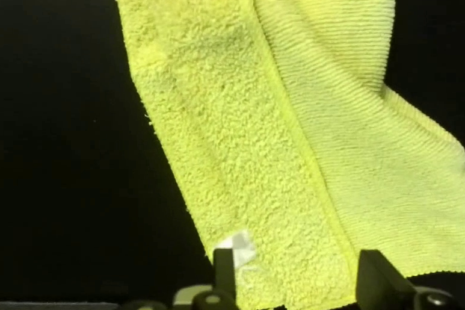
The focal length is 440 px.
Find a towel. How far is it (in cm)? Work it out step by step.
Position in the image: (323, 175)
Edge pixels: (179, 186), (395, 93)
Apparent size = sqrt((395 - 179)^2 + (186 - 93)^2) = 235 px
Physical size ≈ 12.1 cm
Distance = focal length * physical size / apparent size = 440 * 12.1 / 235 = 22.7 cm
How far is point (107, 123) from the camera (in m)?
0.262
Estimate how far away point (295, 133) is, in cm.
22.3
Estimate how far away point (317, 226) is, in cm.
23.5
